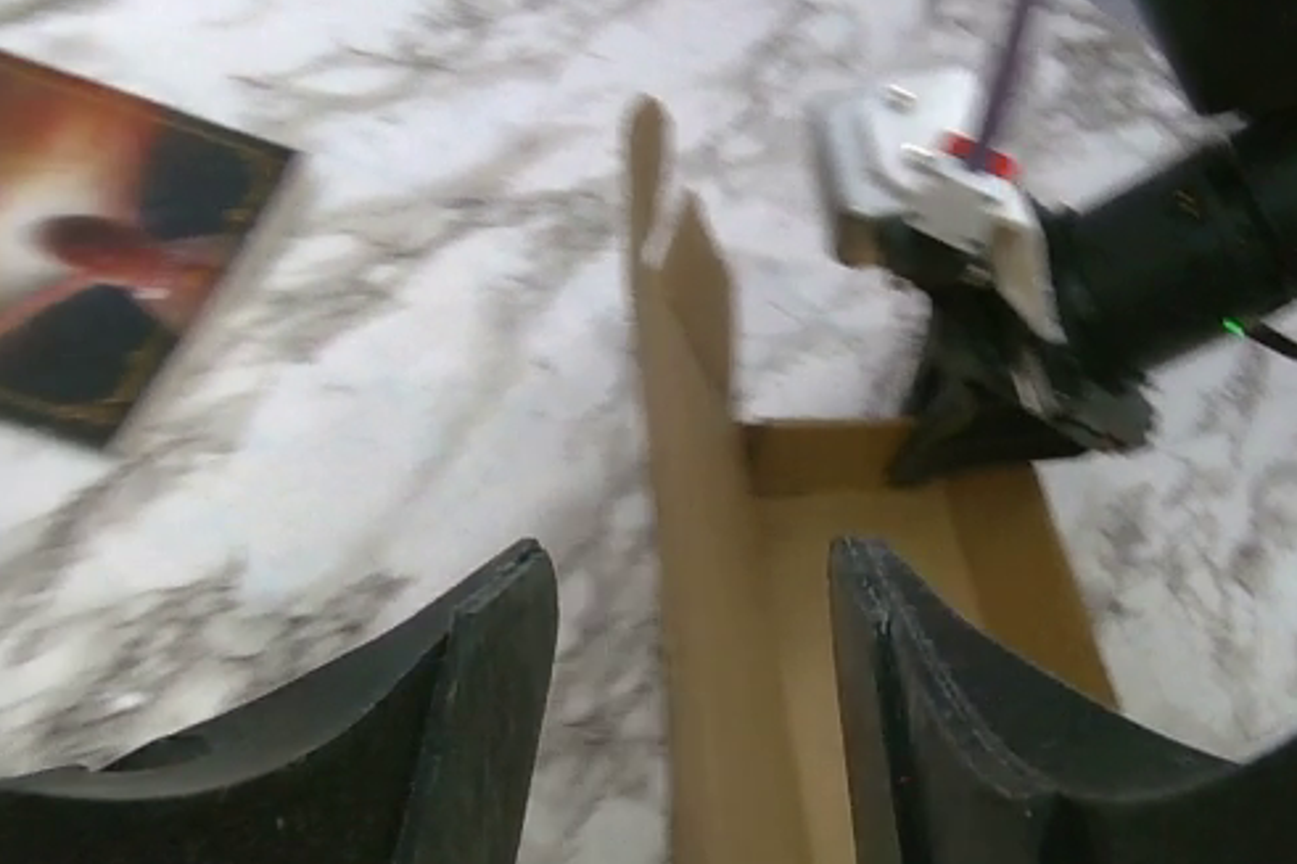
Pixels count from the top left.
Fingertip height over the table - 21 centimeters
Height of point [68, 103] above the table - 2 centimeters
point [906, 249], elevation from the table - 17 centimeters
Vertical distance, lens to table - 34 centimeters
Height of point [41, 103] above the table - 2 centimeters
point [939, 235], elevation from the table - 17 centimeters
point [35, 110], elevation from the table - 2 centimeters
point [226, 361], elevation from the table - 0 centimeters
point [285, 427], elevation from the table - 0 centimeters
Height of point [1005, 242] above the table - 17 centimeters
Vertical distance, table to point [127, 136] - 2 centimeters
